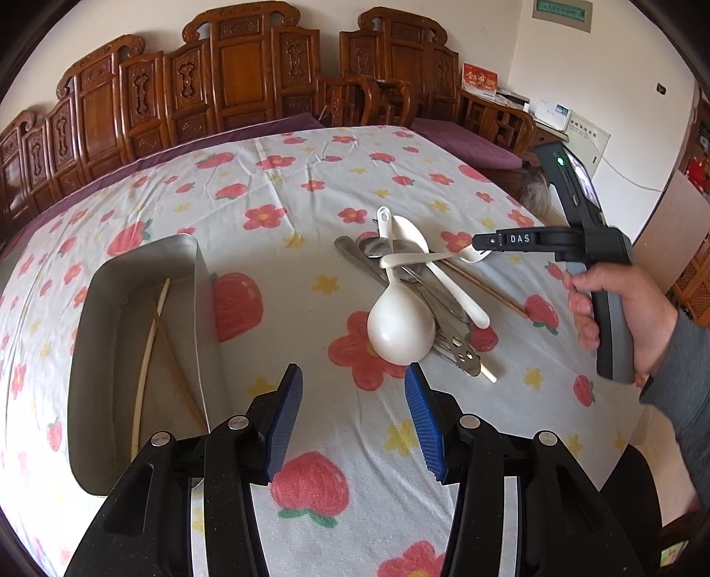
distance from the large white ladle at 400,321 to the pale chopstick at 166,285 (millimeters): 224
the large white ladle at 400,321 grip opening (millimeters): 56
